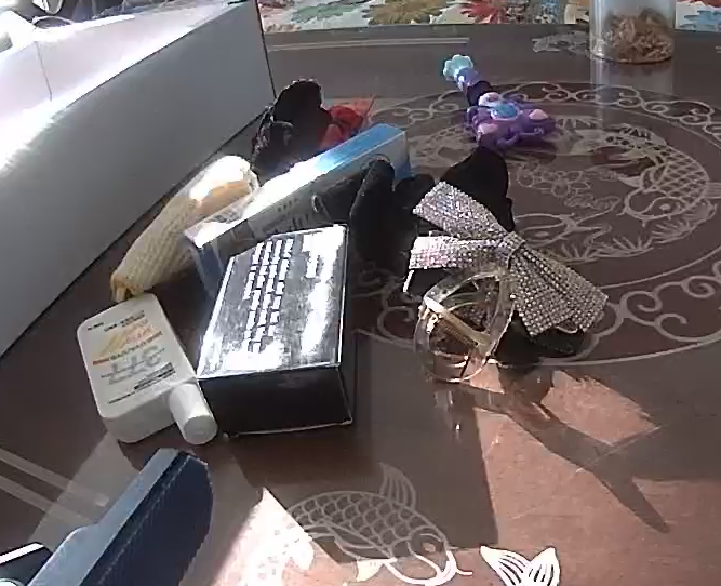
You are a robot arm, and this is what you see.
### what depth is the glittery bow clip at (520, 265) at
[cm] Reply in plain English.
The glittery bow clip at (520, 265) lies at roughly 25 cm from the camera.

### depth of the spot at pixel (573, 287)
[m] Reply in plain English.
From where the picture was taken, the spot at pixel (573, 287) is about 0.26 m away.

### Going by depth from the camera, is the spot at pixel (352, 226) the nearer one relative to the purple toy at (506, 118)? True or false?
True

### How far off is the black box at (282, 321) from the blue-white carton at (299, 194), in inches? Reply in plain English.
Between the blue-white carton at (299, 194) and the black box at (282, 321), the distance is 4 in.

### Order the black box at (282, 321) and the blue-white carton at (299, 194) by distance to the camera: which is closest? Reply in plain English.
Weighing the black box at (282, 321) against the blue-white carton at (299, 194) for camera distance, the nearer is the black box.

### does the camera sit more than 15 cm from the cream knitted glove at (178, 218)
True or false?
True

